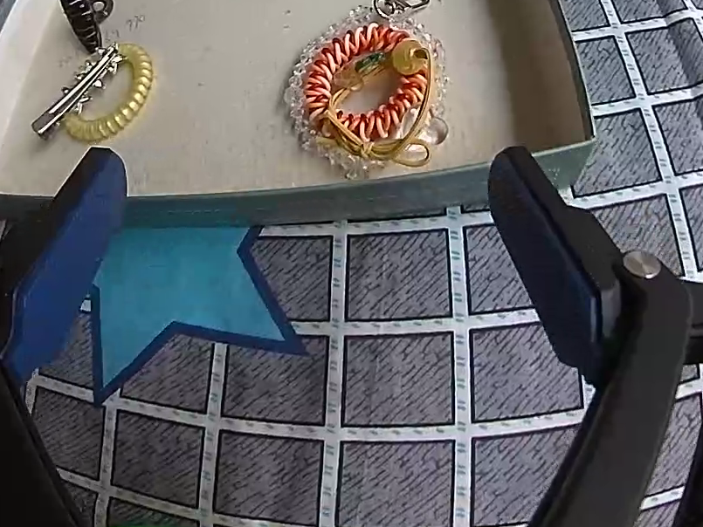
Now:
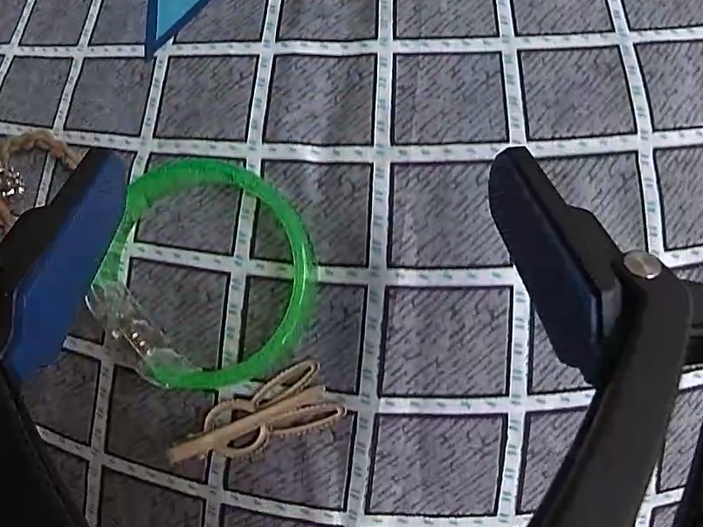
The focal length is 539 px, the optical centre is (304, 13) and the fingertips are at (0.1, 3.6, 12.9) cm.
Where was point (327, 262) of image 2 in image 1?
out of view
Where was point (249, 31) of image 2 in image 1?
[194, 400]
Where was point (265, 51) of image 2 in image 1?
[210, 425]
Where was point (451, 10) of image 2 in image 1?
[405, 394]
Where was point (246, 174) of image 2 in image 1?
out of view
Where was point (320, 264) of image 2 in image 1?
out of view
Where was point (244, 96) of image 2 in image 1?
[193, 467]
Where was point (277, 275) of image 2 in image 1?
out of view
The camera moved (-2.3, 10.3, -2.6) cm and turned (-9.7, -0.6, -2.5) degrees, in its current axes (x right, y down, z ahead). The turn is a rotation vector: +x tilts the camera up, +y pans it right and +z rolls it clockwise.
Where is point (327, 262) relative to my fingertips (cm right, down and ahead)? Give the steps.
In image 1: out of view, so can't triangulate
Estimated depth ≈ 15.0 cm
Right of the camera ≈ 0.7 cm
Down from the camera ≈ 7.5 cm
From the fingertips = (right, down, depth) - fingertips = (0.7, 7.5, 15.0) - (0.1, 3.6, 12.9) = (0.6, 3.9, 2.1) cm
Between the fingers? no
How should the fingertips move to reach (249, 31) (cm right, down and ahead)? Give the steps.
In image 1: (194, 400)
Lens distortion: too large to triangulate
Estimated depth ≈ 20.3 cm
Right of the camera = (x - centre x) · depth / focal length = (249 - 304) · 20.3 / 539 = -2.1 cm
Down from the camera = (y - centre y) · depth / focal length = (31 - 13) · 20.3 / 539 = 0.7 cm
From the fingertips = (right, down, depth) - fingertips = (-2.1, 0.7, 20.3) - (0.1, 3.6, 12.9) = (-2.2, -2.9, 7.4) cm
Between the fingers? no
